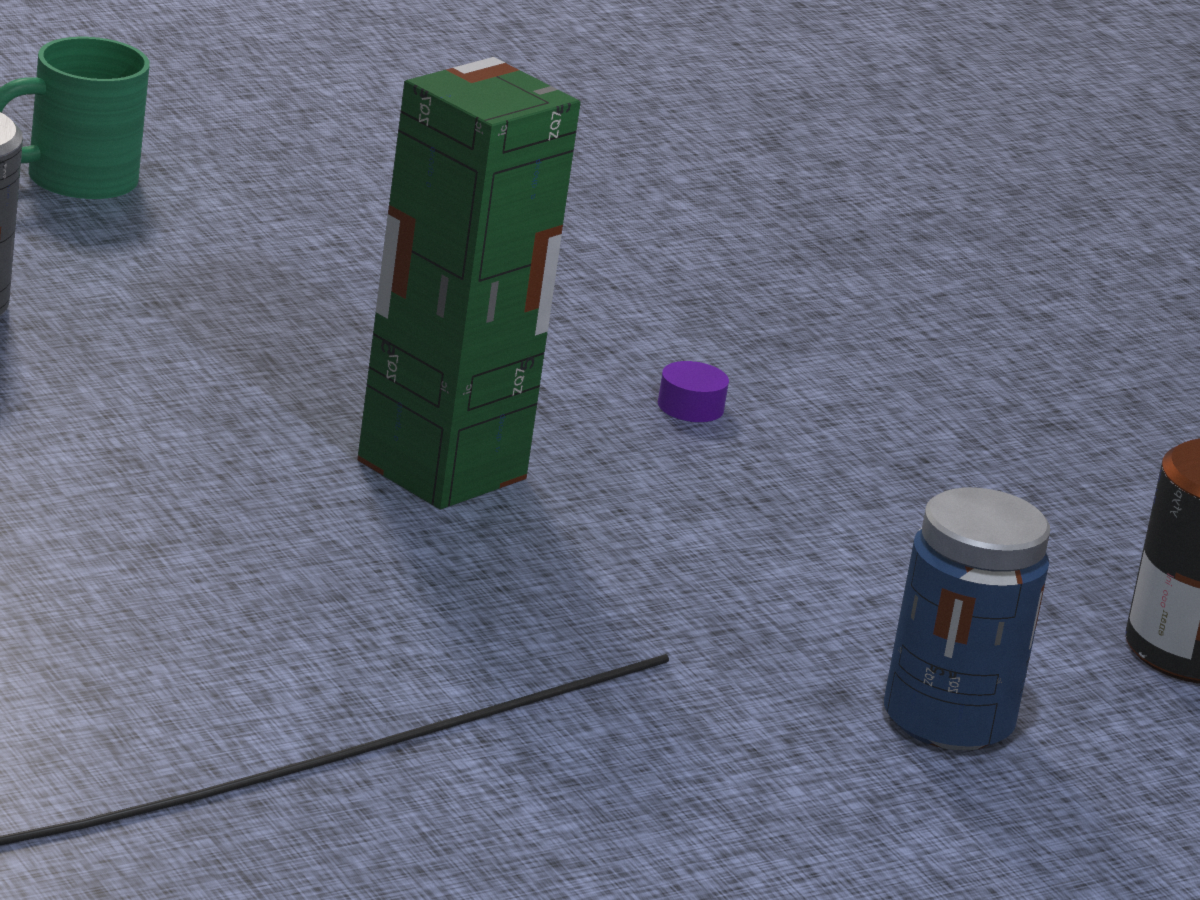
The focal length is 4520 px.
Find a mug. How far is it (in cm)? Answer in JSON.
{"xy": [85, 116], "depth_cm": 265.8}
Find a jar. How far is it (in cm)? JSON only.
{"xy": [968, 618], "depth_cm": 220.4}
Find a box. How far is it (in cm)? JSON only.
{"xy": [467, 280], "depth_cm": 233.5}
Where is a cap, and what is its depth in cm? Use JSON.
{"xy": [693, 391], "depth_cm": 251.9}
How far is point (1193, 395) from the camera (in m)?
2.647
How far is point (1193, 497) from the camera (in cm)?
229.4
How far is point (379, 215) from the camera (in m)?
2.718
